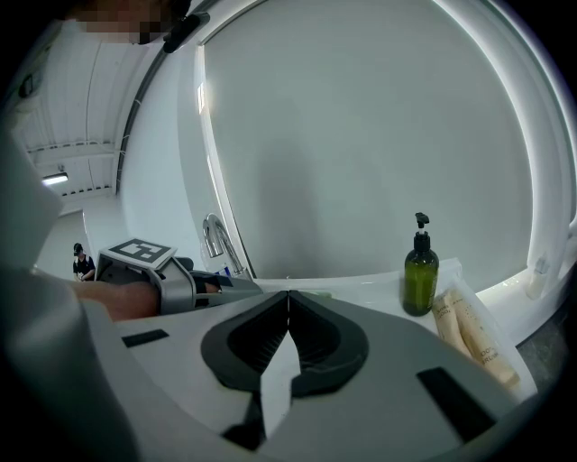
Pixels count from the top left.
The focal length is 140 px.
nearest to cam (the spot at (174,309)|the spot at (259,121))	the spot at (174,309)
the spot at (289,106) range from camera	0.421 m
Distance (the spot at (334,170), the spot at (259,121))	0.380 m
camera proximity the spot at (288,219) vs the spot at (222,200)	the spot at (288,219)
